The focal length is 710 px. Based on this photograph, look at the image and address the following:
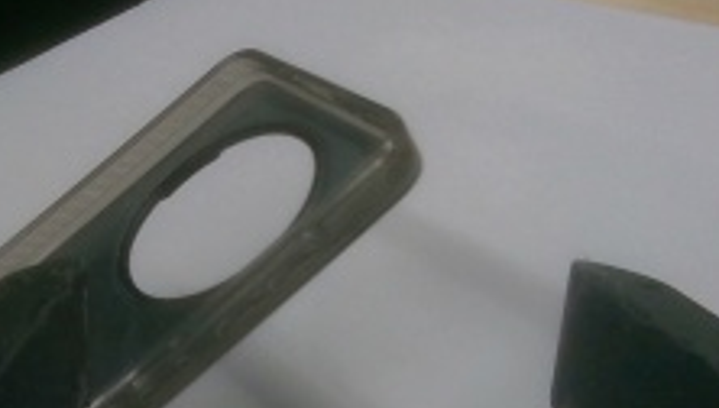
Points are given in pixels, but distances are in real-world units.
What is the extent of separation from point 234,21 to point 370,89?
0.416 feet

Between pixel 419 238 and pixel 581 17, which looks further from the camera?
pixel 581 17

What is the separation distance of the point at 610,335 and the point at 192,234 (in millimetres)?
210

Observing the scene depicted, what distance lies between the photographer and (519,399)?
8.10 inches

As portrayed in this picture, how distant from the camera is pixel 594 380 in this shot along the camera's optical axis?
9.6cm

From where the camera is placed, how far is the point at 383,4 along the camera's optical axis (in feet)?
1.37

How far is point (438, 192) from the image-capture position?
0.28m

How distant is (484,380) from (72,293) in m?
0.15

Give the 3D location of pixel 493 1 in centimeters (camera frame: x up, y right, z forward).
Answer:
(10.8, 7.0, 40.1)

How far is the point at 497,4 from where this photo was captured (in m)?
0.40

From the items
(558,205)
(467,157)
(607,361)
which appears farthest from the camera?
(467,157)

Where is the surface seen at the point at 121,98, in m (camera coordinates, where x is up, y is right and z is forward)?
(0.057, -0.128, 0.371)

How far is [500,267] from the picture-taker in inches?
9.73

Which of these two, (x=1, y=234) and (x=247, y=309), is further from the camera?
(x=1, y=234)

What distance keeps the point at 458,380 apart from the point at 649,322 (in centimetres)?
13.3

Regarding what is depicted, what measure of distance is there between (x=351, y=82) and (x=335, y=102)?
206mm

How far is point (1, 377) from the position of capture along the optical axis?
6.4cm

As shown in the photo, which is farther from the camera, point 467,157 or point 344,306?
point 467,157

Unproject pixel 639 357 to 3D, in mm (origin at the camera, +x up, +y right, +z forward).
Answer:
(-18, 33, 87)

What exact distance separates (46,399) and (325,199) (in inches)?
2.74

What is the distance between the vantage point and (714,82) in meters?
0.32

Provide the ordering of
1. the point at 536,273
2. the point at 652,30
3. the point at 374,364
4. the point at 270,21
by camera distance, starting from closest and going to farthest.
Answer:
1. the point at 374,364
2. the point at 536,273
3. the point at 652,30
4. the point at 270,21

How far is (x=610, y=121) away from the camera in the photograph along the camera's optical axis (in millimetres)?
304
